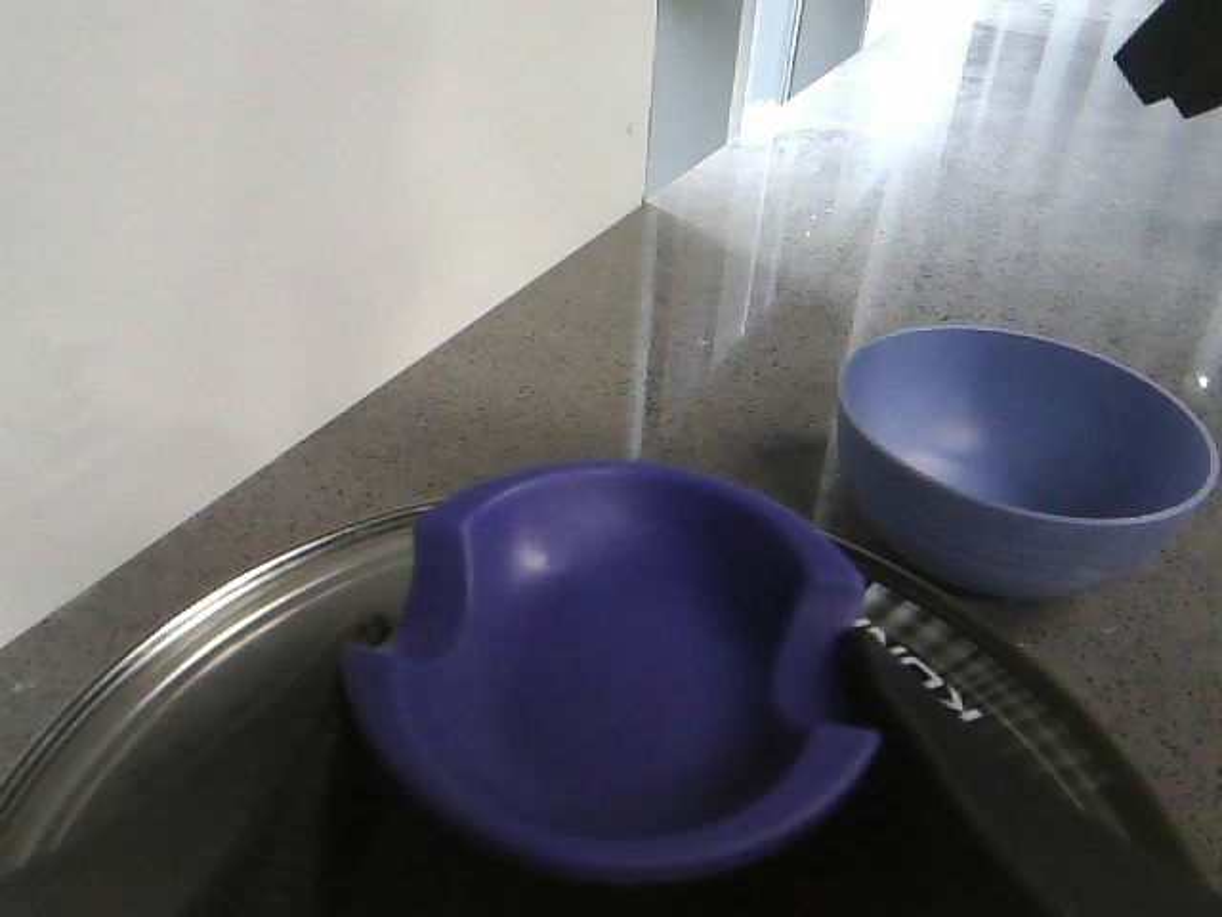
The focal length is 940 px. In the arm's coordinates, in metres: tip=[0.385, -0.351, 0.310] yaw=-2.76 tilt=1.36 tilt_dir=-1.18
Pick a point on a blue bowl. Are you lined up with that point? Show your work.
Blue bowl: pixel (1012, 459)
Going straight down, the gripper lands at: (609, 688)
Offset right in the picture: about 0.187 m
Offset up in the picture: about 0.275 m
Picture right, in the arm's axes = (cos(yaw), sin(yaw)) = (cos(-2.76), sin(-2.76)) = (-0.928, -0.372)
Picture up, in the arm's axes = (-sin(yaw), cos(yaw)) = (0.372, -0.928)
Move = offset right * picture right + offset up * picture up = 0.187 * (-0.928, -0.372) + 0.275 * (0.372, -0.928) = (-0.071, -0.325) m
Target = tip + move = (0.385, -0.351) + (-0.071, -0.325) = (0.314, -0.676) m
Distance to move = sqrt((-0.071)^2 + (-0.325)^2) = 0.333 m
Lined up (within 0.02 m)? 0.333 >= 0.02, so no
